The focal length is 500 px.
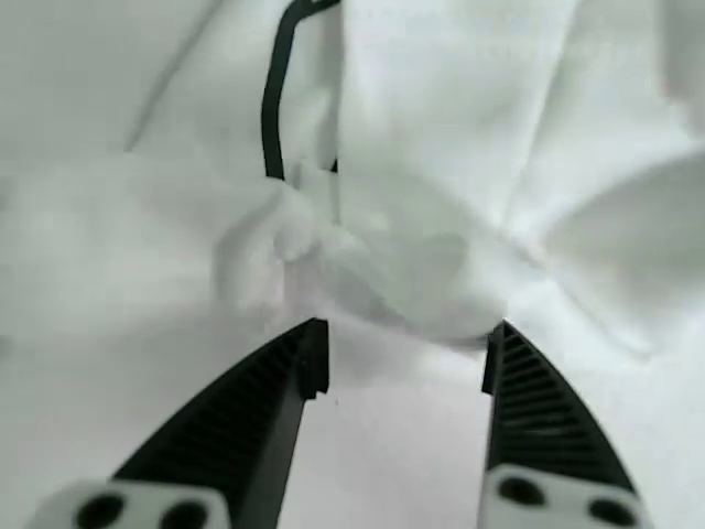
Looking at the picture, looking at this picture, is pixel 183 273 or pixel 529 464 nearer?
pixel 529 464

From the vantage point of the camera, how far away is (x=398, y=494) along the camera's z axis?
18.2cm

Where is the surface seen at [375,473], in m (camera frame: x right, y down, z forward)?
(0.008, 0.075, 0.180)

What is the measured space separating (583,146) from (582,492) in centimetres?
8.2

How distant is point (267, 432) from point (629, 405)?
0.131 metres

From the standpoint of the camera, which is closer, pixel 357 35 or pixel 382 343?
pixel 357 35

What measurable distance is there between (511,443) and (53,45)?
0.495ft

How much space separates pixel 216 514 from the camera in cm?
7.1

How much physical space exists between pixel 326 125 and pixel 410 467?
122 mm

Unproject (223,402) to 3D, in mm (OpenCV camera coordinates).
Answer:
(-26, 27, 99)

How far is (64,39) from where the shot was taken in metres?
0.135

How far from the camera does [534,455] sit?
8.4 centimetres

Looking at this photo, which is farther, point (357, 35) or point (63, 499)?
point (357, 35)

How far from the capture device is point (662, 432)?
168 millimetres

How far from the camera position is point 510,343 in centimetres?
11.9

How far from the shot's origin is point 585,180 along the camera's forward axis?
4.94 inches

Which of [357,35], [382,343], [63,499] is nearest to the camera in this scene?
[63,499]

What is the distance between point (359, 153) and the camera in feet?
0.421

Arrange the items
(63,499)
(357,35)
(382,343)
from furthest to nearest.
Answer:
(382,343) → (357,35) → (63,499)

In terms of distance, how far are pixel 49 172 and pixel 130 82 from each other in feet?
0.117

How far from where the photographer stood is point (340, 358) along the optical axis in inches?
6.29

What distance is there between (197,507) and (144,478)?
1.3cm

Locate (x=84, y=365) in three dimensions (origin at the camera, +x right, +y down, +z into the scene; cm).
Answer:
(-9.2, 3.4, 17.1)
